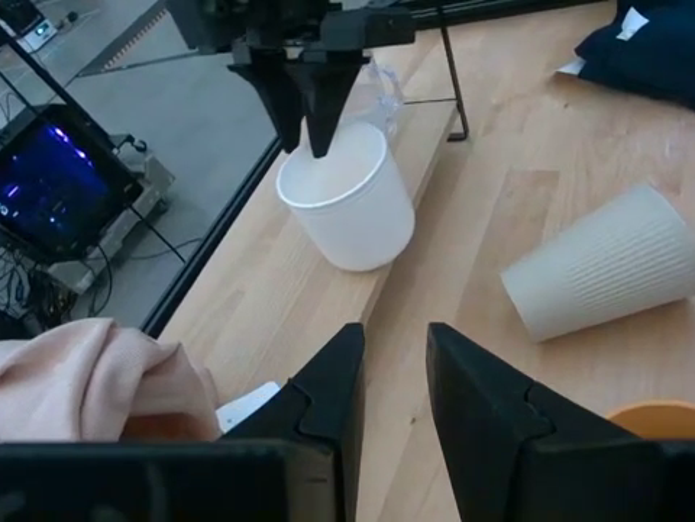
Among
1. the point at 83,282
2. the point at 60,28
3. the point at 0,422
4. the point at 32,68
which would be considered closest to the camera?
the point at 0,422

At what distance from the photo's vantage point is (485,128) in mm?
505

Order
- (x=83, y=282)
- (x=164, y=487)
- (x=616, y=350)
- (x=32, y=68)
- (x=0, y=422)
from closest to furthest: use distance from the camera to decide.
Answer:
1. (x=164, y=487)
2. (x=0, y=422)
3. (x=616, y=350)
4. (x=83, y=282)
5. (x=32, y=68)

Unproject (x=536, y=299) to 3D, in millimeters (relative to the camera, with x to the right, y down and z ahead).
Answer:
(124, 25, 304)

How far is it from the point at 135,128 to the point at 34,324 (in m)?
1.569

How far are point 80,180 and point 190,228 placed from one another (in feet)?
1.671

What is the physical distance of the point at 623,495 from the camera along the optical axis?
0.040m

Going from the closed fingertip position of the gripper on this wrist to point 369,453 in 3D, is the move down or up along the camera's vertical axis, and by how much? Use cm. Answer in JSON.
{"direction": "down", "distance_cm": 11.9}

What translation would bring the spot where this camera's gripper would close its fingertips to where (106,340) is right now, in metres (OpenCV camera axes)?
(-0.129, 0.018, 0.119)

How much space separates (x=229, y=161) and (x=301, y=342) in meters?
2.233

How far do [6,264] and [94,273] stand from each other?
1.483 ft

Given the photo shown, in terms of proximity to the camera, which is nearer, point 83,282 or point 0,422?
point 0,422

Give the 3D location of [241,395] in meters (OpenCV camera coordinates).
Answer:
(-0.081, 0.103, 0.359)

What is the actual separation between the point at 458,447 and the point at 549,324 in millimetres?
252

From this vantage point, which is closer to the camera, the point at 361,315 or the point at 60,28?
the point at 361,315

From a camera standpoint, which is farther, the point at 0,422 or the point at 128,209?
the point at 128,209

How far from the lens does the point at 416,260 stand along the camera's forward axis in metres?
0.431

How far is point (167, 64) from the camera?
3798mm

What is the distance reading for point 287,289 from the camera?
16.07 inches

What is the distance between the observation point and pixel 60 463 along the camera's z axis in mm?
35

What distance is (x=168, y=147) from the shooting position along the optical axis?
2.832 m

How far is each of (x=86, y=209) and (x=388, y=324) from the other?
2.120 meters

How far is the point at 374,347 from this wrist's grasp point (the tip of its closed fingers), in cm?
28.6

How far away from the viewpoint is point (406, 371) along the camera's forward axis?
36.5 cm

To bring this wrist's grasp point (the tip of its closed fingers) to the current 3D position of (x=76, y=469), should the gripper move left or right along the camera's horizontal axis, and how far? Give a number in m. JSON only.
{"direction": "left", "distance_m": 0.032}

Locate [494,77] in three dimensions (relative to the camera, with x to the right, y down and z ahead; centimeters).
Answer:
(17.6, -21.8, 55.7)

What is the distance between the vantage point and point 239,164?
2387 mm
